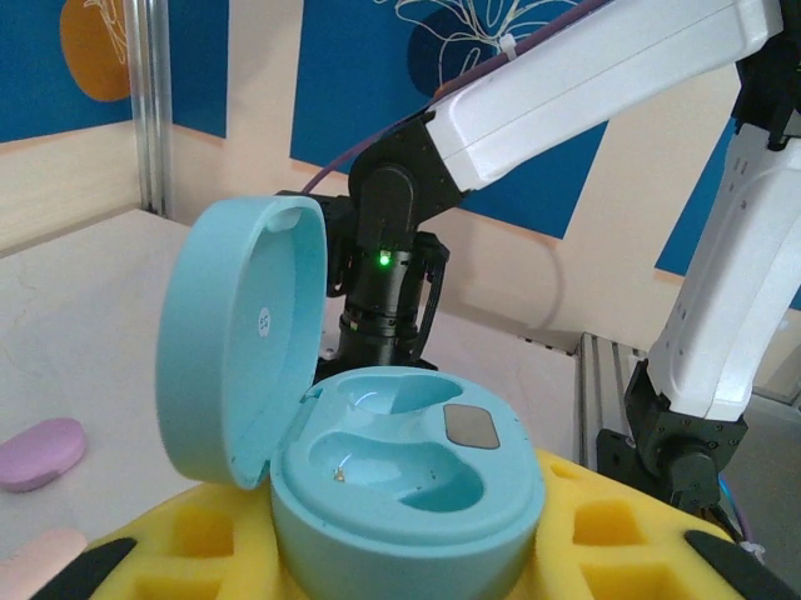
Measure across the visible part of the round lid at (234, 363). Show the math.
Actual size ≈ 4.0 cm
Endpoints: (216, 481), (261, 198)
Size in the image = √((261 − 216)² + (481 − 198)²) = 287 px
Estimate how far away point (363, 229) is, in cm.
31.0
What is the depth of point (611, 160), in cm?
61.2
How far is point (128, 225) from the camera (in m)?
0.728
